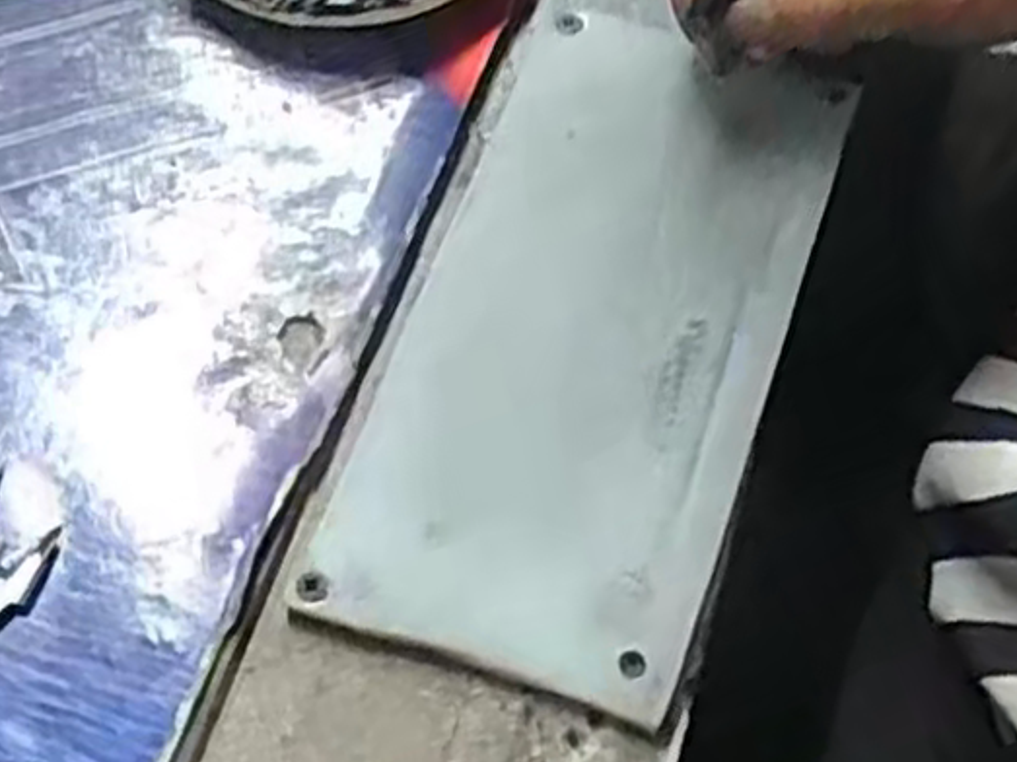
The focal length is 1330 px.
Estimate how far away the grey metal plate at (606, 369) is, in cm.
35.5
